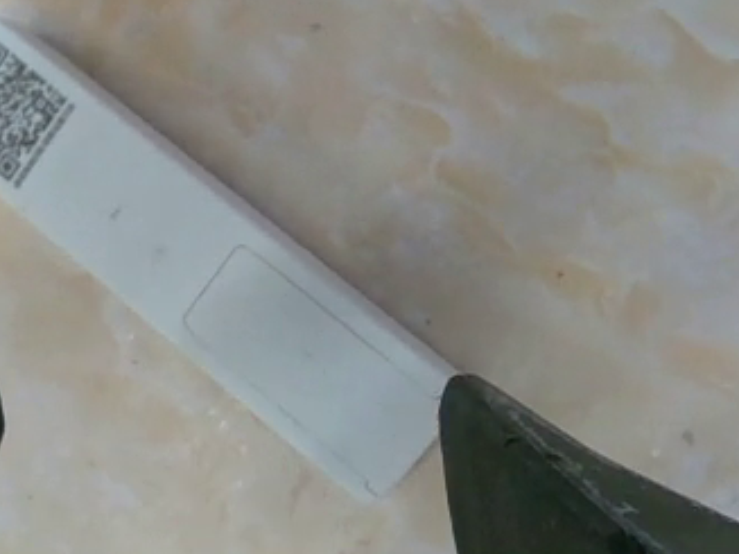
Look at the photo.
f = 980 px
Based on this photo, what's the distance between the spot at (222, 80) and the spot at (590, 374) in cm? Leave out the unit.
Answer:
11.4
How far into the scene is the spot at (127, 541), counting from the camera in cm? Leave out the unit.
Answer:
25.1
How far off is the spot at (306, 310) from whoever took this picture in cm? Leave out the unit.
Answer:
22.2
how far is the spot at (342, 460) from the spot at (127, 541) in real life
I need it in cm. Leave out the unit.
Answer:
7.0
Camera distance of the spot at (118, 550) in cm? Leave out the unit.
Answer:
25.2
